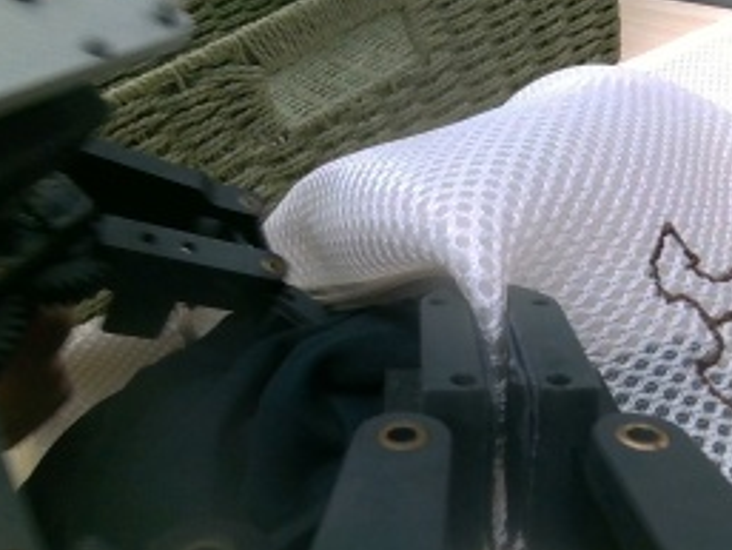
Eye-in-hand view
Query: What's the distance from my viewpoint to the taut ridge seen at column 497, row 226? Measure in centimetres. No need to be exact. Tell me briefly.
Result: Looks like 13 cm.
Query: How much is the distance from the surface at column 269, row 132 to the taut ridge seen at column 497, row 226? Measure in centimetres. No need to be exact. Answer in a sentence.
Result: I'd say 20 cm.
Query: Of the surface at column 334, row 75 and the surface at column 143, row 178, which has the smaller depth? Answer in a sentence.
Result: It looks like the surface at column 143, row 178 is nearer.
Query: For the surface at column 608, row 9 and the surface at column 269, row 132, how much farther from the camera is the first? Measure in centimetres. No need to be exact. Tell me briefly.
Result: 6 cm more distance.
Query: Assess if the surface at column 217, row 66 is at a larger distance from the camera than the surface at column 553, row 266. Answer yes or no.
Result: Yes
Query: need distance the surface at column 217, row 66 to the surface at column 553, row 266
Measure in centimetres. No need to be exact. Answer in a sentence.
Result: It's about 19 cm.
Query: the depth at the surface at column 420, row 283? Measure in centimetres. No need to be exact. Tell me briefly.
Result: Around 14 cm.
